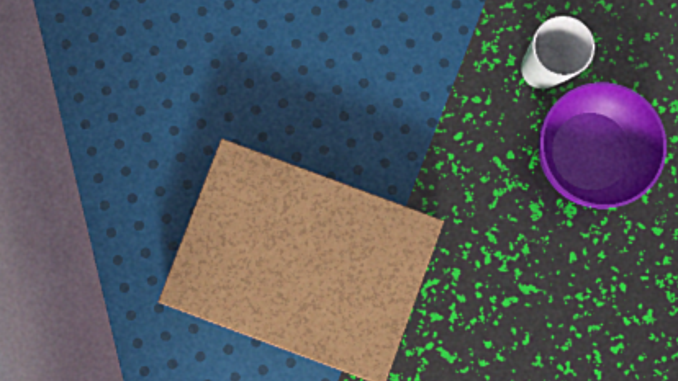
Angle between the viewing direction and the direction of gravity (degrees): 7°
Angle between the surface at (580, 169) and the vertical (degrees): 90°
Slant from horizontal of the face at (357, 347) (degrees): 0°
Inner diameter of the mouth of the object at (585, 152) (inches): 4 inches
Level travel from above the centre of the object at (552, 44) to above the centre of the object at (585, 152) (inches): 3 inches
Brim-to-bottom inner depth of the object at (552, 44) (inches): 2 inches
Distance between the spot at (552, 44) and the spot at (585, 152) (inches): 4 inches
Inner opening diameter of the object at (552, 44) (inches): 2 inches
